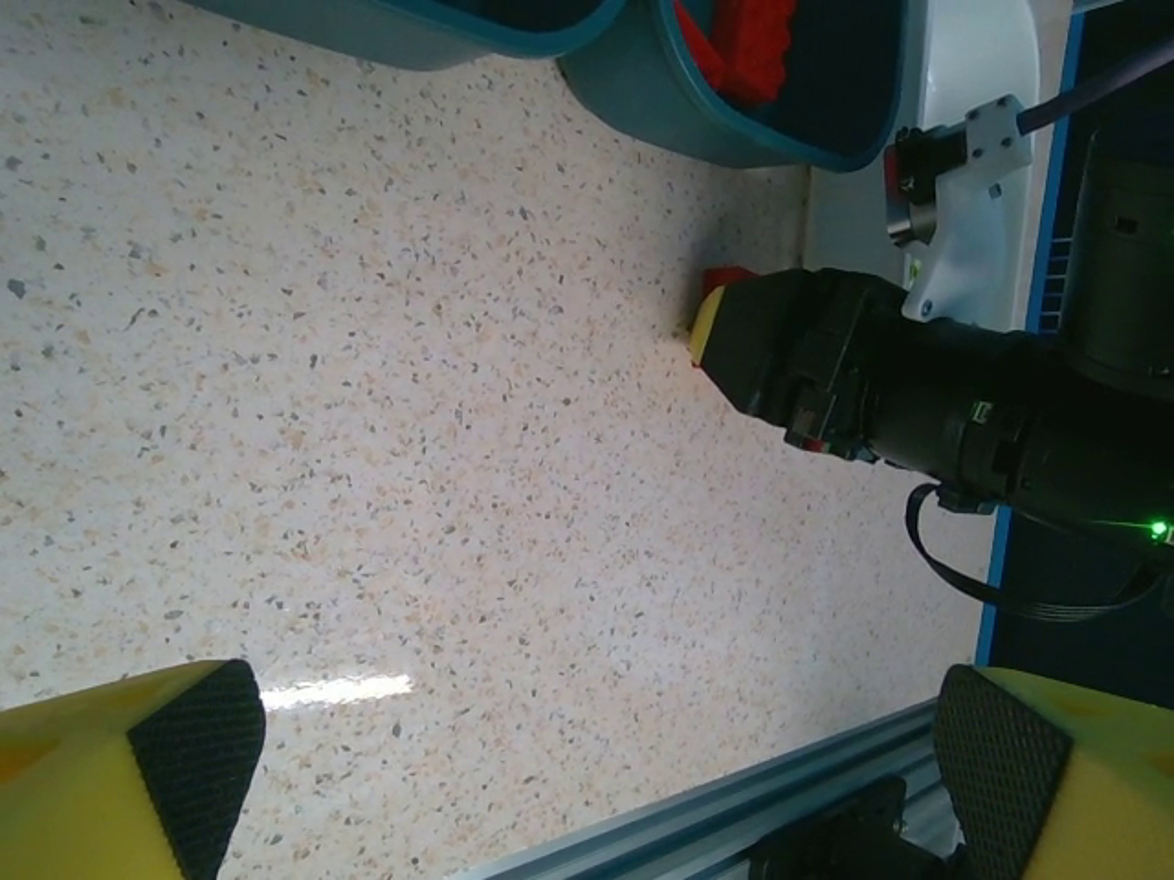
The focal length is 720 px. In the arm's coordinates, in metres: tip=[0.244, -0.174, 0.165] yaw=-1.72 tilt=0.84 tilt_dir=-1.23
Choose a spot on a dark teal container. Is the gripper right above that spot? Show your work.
Dark teal container: pixel (637, 77)
Where the gripper would land: (219, 513)
Offset right in the picture ≈ 0.128 m
Offset up in the picture ≈ 0.140 m
Picture right, in the arm's axes = (cos(yaw), sin(yaw)) = (cos(-1.72), sin(-1.72)) = (-0.149, -0.989)
Picture up, in the arm's axes = (-sin(yaw), cos(yaw)) = (0.989, -0.149)
Move = offset right × picture right + offset up × picture up = 0.128 × (-0.149, -0.989) + 0.140 × (0.989, -0.149) = (0.119, -0.147) m
Target = tip + move = (0.244, -0.174) + (0.119, -0.147) = (0.363, -0.321) m
Distance to move = √(0.119² + (-0.147)²) = 0.189 m
Lined up (within 0.02 m)? 0.189 ≥ 0.02, so no
